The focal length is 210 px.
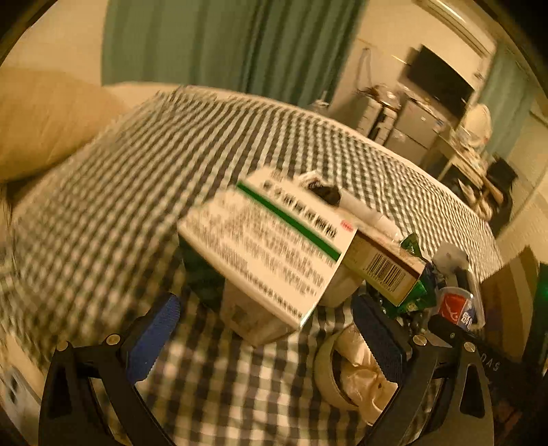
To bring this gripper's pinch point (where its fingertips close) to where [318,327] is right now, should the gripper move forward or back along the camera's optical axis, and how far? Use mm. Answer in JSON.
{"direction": "forward", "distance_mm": 44}

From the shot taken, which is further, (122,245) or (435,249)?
(435,249)

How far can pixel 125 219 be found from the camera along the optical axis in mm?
195

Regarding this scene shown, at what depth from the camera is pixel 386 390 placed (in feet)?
0.322

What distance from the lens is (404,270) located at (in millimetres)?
125

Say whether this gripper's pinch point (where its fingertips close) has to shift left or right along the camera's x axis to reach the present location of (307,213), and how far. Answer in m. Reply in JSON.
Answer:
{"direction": "right", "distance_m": 0.025}

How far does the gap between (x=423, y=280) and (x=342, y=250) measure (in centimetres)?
18.5

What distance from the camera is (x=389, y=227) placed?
209 millimetres

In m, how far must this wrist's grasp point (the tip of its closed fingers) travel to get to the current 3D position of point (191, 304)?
0.072

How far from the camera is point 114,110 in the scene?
285 millimetres

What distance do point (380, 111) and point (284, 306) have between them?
1776 millimetres

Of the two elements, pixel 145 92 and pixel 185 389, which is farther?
pixel 145 92

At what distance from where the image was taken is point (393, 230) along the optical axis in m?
0.208

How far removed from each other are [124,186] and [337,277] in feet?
0.877

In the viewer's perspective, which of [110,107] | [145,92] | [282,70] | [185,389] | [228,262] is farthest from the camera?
[282,70]

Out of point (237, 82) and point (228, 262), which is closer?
point (228, 262)

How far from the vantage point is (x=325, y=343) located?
161 millimetres

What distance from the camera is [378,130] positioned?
1369mm

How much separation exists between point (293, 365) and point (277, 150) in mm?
307

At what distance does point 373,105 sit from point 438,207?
134.0 centimetres

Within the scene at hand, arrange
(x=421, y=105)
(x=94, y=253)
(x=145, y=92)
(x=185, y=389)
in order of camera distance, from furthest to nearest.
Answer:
(x=421, y=105) → (x=145, y=92) → (x=94, y=253) → (x=185, y=389)

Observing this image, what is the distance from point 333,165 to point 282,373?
323 mm

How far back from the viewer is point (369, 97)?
1254 millimetres

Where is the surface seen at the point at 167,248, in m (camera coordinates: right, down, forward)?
(-0.092, 0.012, 0.183)

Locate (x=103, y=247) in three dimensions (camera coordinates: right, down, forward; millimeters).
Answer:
(-166, 13, 169)

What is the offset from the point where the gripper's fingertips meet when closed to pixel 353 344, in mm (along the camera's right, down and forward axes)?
(65, 46, 0)

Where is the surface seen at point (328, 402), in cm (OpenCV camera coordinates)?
(5.3, 14.1, 13.0)
